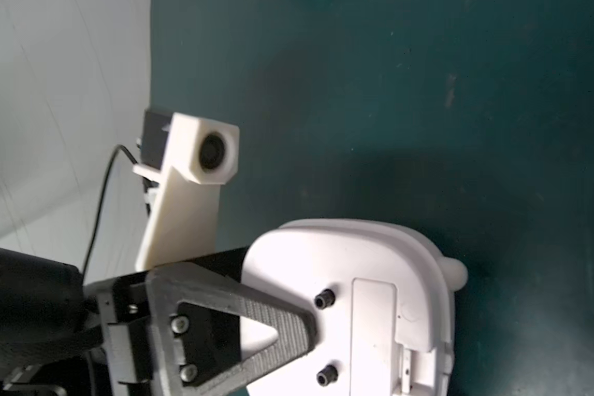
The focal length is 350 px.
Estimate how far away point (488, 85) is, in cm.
14.2
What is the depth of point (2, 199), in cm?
53.5
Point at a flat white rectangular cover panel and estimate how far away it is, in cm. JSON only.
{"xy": [373, 354], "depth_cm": 12.7}
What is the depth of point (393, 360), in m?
0.124
